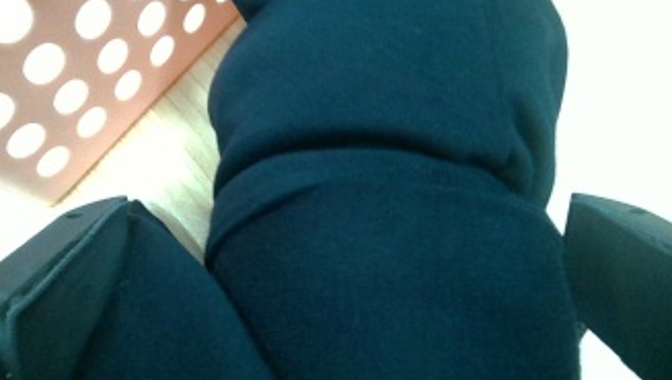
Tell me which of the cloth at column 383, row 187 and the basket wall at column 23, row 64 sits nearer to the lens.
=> cloth
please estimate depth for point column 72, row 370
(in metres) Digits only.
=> 0.062
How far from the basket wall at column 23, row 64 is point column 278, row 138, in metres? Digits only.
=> 0.060
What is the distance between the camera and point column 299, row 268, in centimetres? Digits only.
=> 6.1
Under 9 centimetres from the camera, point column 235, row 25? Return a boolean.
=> false
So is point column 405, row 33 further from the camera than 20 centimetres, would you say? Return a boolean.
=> false
